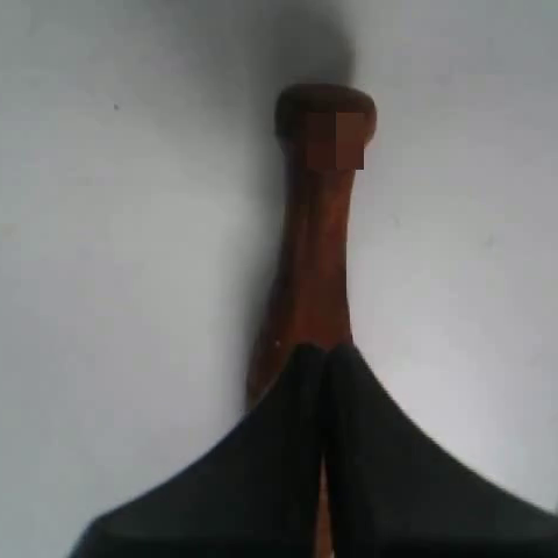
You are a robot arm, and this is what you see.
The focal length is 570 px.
whats the distance to the pestle at pixel 316,221 from the gripper fingers
Give it in mm.
=> 45 mm.
